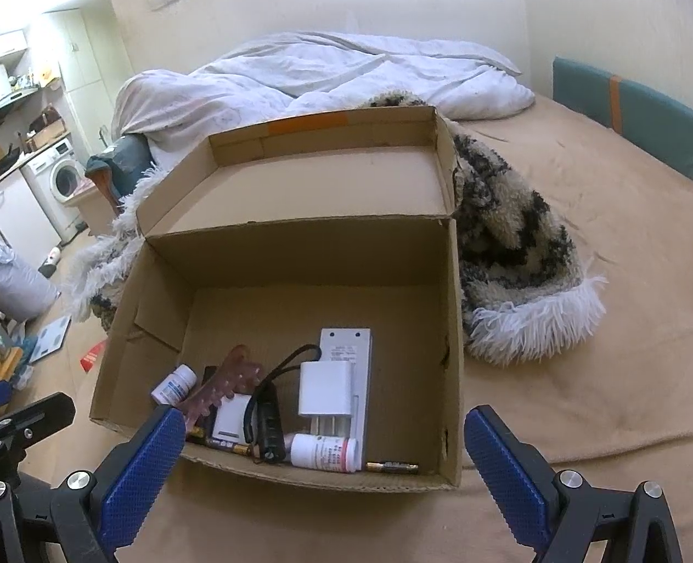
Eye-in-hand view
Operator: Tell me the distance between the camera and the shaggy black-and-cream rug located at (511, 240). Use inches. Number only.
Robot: 12.2
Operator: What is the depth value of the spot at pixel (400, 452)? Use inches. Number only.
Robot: 9.6
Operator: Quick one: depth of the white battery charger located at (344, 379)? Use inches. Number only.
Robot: 9.5
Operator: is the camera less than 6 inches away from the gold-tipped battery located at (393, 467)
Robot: No.
